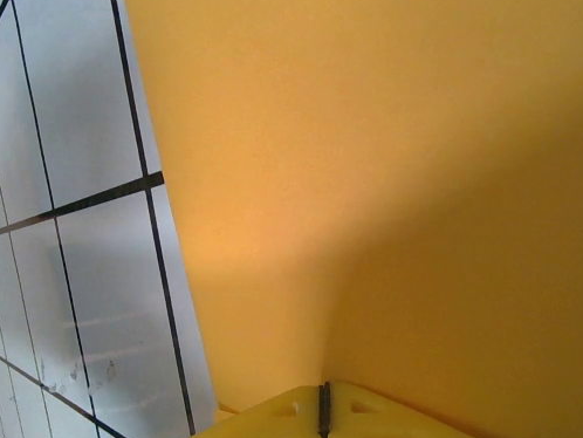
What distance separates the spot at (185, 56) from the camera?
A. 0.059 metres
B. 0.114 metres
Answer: B.
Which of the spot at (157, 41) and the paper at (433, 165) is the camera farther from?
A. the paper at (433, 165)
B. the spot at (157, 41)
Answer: B.
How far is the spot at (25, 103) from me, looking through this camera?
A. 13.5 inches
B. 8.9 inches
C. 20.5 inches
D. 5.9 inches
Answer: B.
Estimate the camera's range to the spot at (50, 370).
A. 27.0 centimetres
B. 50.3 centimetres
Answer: A.
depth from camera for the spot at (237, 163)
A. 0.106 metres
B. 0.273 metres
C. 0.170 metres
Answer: A.
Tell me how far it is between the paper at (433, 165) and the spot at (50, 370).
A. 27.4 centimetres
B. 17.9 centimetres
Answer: A.
